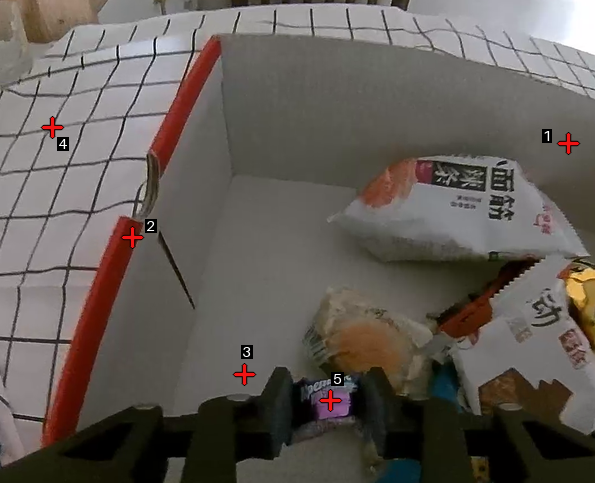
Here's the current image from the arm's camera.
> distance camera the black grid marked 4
30.3 cm.
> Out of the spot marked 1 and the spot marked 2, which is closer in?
The spot marked 2.
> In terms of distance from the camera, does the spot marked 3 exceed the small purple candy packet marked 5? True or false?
True.
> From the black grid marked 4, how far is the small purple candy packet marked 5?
32.0 cm.
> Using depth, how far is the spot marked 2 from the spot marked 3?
10.3 cm.
